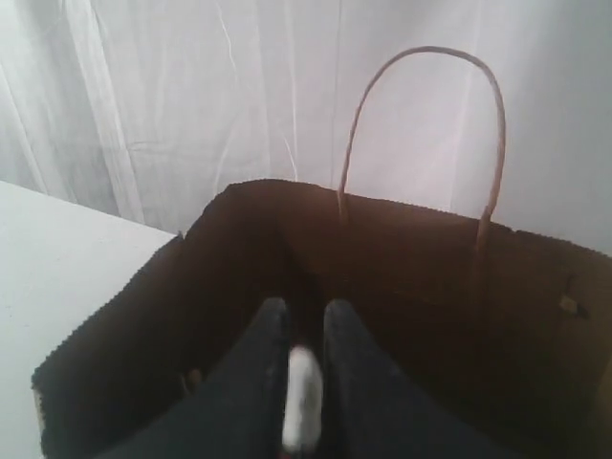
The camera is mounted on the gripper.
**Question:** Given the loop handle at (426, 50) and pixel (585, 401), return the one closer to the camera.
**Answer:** pixel (585, 401)

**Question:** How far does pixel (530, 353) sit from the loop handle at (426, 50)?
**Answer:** 35.3 centimeters

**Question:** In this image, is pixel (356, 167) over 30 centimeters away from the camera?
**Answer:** yep

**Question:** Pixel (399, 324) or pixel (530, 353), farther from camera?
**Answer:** pixel (399, 324)

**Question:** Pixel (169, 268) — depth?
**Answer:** 20.9 centimeters

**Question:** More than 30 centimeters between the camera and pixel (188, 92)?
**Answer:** yep

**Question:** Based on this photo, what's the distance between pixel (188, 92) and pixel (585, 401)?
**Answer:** 60.9 centimeters

